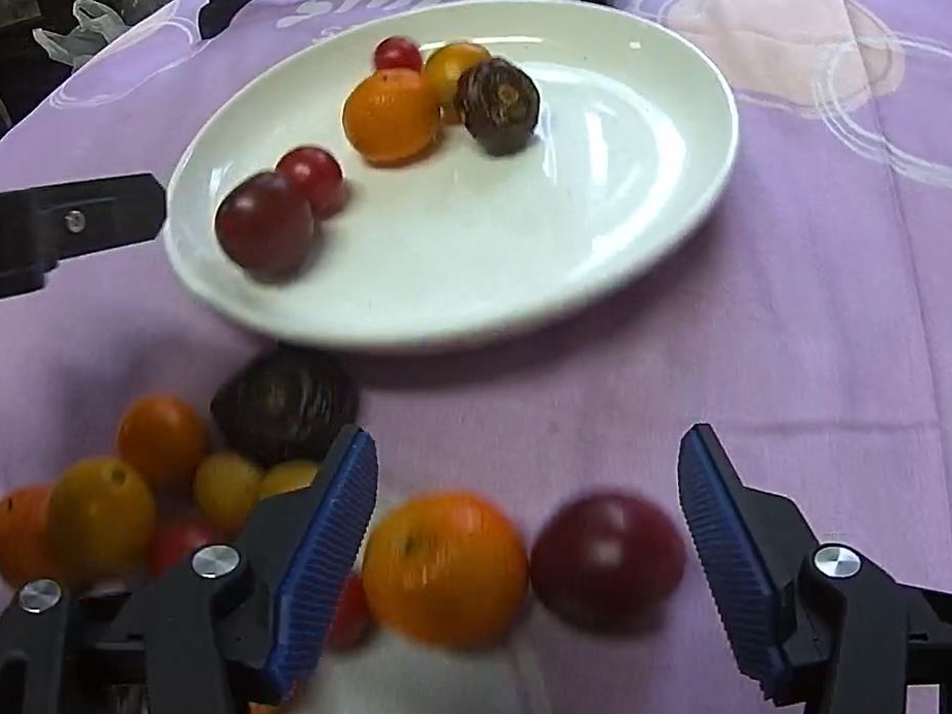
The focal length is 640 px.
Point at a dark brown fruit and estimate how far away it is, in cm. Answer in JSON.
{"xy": [494, 92], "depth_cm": 27.4}
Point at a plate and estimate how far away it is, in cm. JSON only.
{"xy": [460, 246], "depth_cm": 24.8}
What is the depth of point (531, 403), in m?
0.202
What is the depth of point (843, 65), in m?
0.313
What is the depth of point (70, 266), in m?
0.276
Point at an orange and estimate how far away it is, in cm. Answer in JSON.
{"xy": [442, 567], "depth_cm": 13.9}
